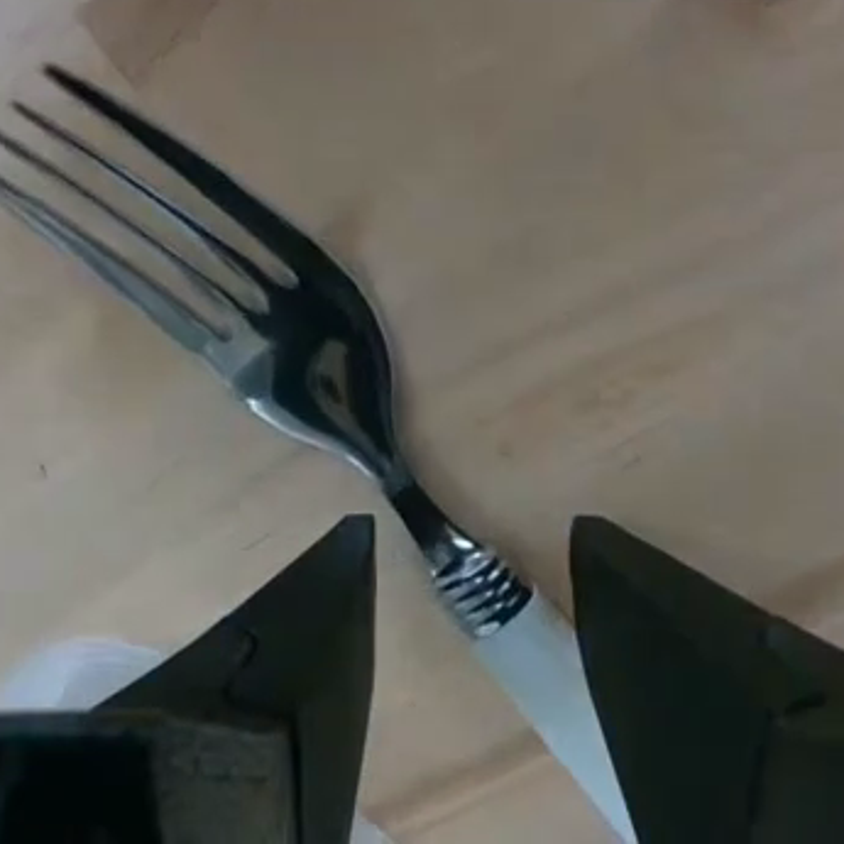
> Does the white handle at pixel (x=529, y=651) sit within 0.04 m of the gripper's aim axis? Return a boolean.
True
> To bring the fork at pixel (x=294, y=351) to the white handle at pixel (x=529, y=651), is the motion to the right or to the left in the image?
right
> Given the white handle at pixel (x=529, y=651), is the fork at pixel (x=294, y=351) down or up from it in the picture?
up
